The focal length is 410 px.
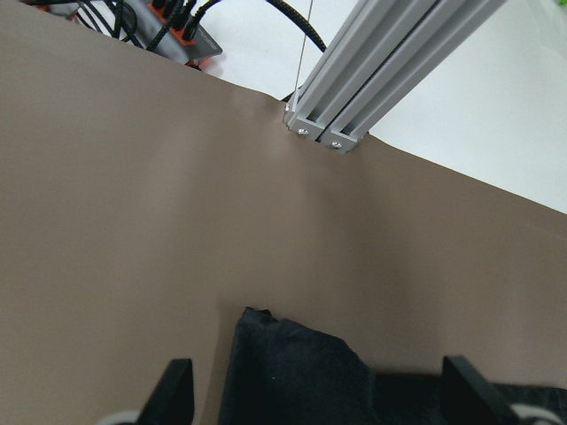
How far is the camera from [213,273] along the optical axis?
29.3cm

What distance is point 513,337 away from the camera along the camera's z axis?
37.5cm

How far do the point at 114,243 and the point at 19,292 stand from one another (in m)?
0.060

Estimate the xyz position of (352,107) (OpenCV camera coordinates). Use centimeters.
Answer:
(5.3, -8.3, 31.9)

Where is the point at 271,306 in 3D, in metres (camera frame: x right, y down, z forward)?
(-0.009, 0.067, 0.300)

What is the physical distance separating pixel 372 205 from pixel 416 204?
0.052m

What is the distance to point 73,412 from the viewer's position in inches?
9.00

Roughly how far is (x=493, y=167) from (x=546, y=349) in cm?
25.4

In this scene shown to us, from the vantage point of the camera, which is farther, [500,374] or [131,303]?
[500,374]

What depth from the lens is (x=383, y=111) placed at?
319mm

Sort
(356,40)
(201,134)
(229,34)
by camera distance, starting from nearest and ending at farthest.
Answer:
1. (356,40)
2. (201,134)
3. (229,34)

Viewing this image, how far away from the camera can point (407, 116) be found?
1.713 feet

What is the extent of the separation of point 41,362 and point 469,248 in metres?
0.362

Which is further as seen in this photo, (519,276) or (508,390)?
(519,276)

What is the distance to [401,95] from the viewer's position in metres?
0.300

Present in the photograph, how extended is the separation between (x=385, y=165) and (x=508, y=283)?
16.8cm

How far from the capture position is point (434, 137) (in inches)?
20.78

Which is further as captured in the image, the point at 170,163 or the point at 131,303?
the point at 170,163

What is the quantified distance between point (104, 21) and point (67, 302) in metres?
0.254

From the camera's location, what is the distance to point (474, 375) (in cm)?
12.6

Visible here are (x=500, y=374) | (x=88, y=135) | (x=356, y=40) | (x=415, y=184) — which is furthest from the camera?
(x=415, y=184)

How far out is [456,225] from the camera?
0.405 metres

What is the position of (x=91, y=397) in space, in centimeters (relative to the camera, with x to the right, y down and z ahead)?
(-11.0, 10.4, 23.5)
